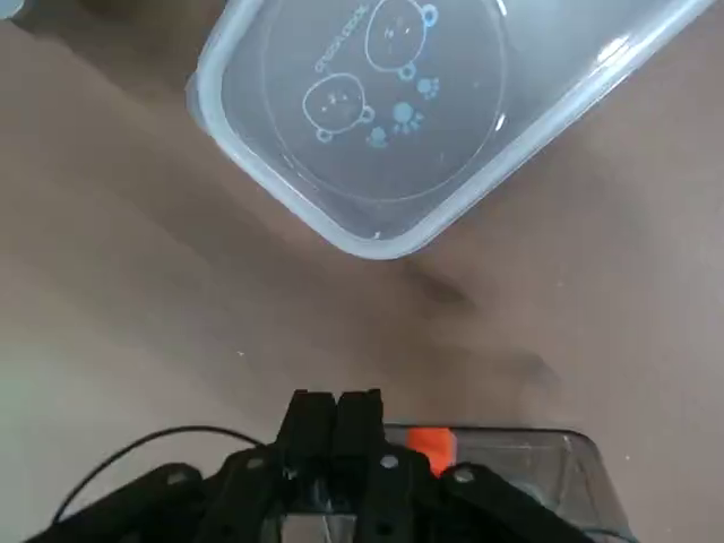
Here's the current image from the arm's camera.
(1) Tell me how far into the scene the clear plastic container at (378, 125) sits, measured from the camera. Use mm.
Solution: 169 millimeters.
